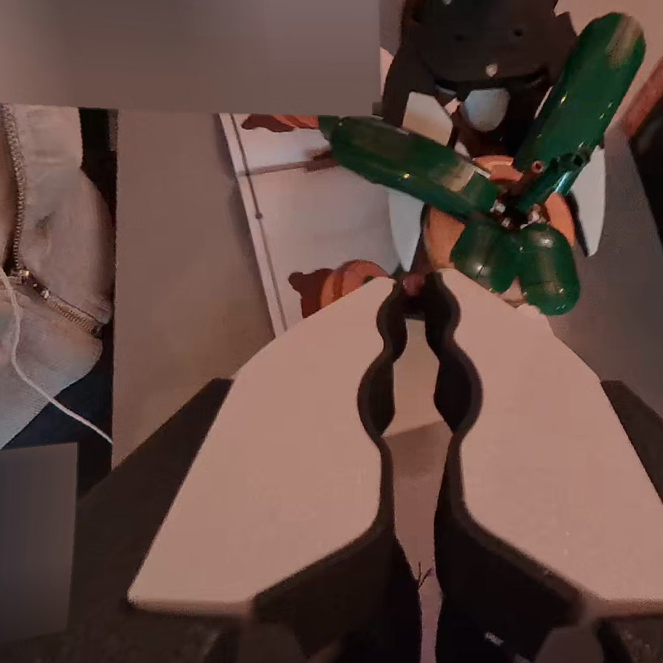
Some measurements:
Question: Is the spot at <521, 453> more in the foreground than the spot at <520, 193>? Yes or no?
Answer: yes

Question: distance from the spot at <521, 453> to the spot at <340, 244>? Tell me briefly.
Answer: Just about 32.8 centimeters.

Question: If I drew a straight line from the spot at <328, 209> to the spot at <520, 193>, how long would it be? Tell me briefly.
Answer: Looks like 16.2 centimeters.

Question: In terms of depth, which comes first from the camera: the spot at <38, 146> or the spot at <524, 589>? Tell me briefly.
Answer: Should be the spot at <524, 589>.

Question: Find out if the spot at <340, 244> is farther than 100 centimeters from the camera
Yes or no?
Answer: no

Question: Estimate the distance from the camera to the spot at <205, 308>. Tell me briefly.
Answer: I'd say 37.9 centimeters.

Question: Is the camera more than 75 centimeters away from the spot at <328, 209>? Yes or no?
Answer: no

